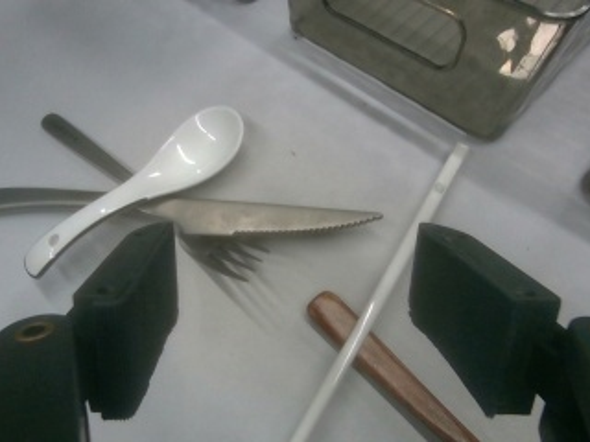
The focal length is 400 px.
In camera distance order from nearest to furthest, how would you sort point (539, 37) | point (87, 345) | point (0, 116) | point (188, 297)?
point (87, 345)
point (539, 37)
point (188, 297)
point (0, 116)

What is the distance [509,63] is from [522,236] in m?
0.08

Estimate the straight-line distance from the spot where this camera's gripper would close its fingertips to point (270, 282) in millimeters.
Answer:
87

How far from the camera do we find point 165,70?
0.862 ft

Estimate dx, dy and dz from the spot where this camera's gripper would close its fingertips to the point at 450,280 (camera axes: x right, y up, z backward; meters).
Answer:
(0.034, -0.006, 0.025)

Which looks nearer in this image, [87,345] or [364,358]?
[87,345]

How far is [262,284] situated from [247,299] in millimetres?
10

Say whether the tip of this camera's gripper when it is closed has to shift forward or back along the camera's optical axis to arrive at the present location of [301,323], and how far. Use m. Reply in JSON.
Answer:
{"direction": "forward", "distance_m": 0.074}

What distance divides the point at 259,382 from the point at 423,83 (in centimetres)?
17.2

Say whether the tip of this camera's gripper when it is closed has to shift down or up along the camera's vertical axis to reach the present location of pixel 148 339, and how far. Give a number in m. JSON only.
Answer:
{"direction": "down", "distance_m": 0.017}

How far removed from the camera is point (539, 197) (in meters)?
0.21

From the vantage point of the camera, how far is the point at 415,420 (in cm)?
16.7

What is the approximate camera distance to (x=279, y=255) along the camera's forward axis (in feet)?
0.66

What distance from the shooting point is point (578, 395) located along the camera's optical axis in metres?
0.06

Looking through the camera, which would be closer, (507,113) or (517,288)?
(517,288)

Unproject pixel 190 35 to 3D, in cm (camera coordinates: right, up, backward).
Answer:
(-7.3, 13.0, -27.5)

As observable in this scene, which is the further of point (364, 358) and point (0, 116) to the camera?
point (0, 116)

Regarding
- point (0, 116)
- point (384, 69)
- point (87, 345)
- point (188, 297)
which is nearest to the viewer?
point (87, 345)

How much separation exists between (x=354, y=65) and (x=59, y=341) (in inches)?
9.09

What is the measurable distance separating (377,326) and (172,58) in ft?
0.71

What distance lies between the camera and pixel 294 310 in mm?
189

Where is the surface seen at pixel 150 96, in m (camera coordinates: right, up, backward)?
(-0.095, 0.081, -0.254)

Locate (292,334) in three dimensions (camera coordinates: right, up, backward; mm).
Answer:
(-2, -52, -185)

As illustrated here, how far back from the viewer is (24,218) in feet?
0.72

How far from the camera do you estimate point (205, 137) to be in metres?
0.22

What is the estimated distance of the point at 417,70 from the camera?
0.22m

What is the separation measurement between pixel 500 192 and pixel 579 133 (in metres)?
0.06
